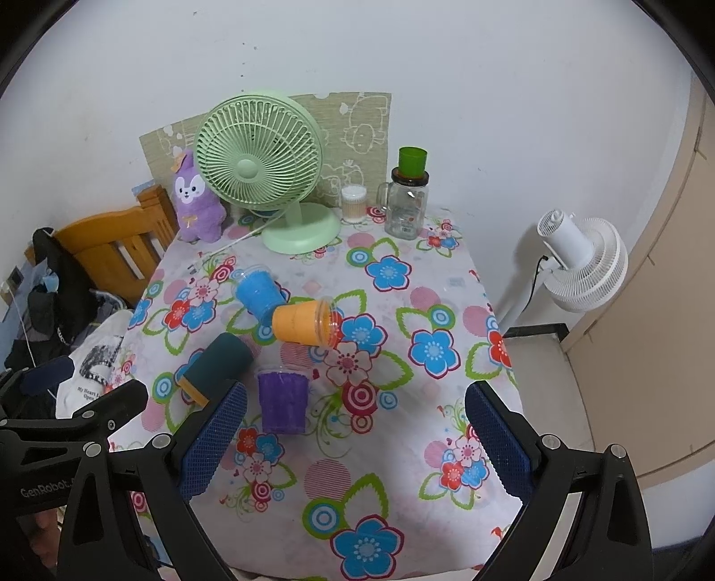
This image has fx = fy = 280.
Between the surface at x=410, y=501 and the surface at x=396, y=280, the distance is 366mm.
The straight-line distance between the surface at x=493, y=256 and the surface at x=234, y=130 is 800mm.
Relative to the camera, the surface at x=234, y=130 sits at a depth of 305mm.
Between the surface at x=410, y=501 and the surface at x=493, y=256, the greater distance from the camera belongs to the surface at x=493, y=256.
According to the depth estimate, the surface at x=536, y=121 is 447mm from the camera.
